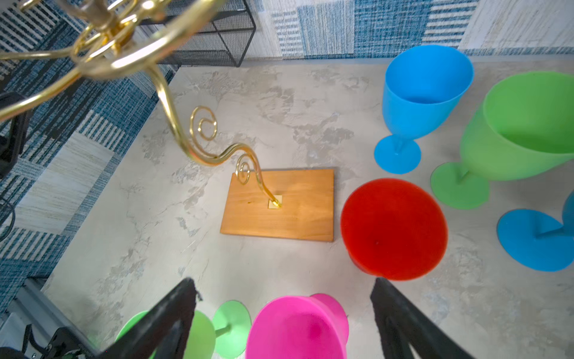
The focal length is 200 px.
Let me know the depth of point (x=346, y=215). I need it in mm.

about 198 millimetres

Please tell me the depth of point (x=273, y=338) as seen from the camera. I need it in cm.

about 20.8 centimetres

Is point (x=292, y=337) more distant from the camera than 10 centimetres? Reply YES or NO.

YES

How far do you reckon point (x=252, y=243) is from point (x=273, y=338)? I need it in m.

about 0.183 metres

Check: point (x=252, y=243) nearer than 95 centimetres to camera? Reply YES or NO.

YES

